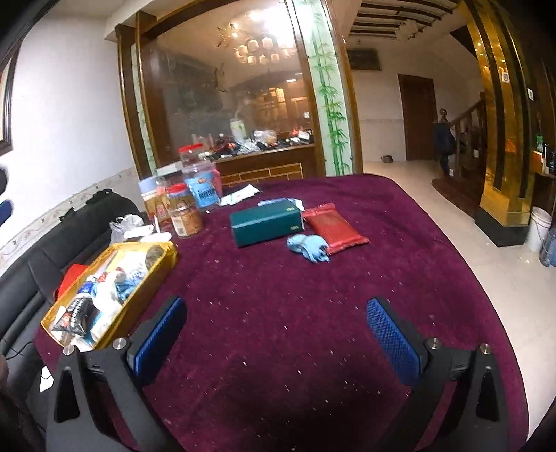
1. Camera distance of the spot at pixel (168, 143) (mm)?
1527 millimeters
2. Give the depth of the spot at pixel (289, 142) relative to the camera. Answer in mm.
1299 millimeters
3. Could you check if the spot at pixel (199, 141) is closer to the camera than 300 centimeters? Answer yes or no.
yes
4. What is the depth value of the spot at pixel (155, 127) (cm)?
136.4 centimeters
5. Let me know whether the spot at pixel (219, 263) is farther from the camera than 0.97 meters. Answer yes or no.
no
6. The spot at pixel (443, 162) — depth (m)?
2.341 meters
